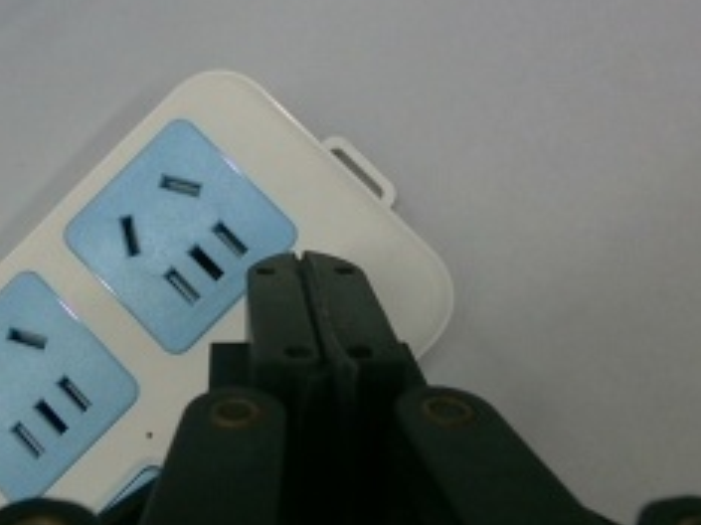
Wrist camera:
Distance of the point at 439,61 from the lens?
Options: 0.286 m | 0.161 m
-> 0.161 m
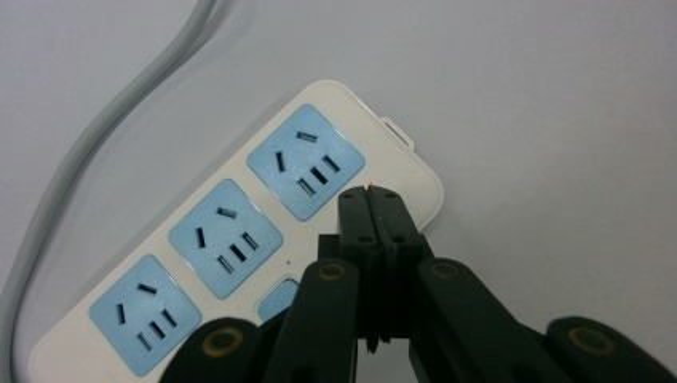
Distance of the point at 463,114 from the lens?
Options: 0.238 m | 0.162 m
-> 0.162 m
